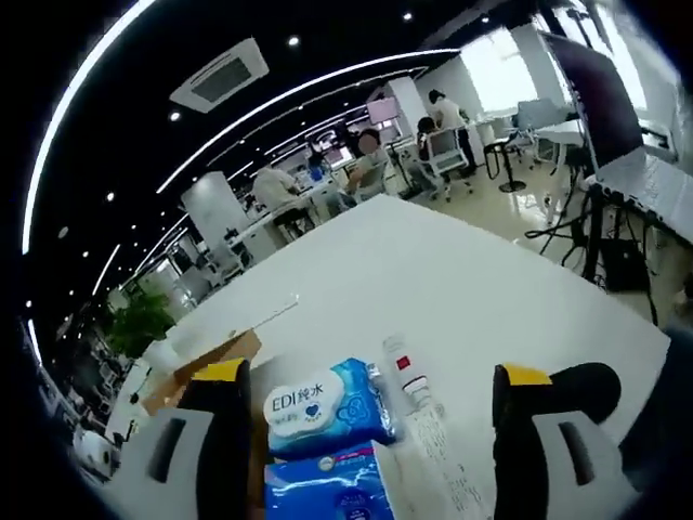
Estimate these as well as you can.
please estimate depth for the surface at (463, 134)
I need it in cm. 256.0 cm.
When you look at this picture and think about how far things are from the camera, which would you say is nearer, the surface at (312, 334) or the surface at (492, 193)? The surface at (312, 334).
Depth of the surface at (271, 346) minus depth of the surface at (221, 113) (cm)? -192.3 cm.
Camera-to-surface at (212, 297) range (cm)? 107.5 cm.
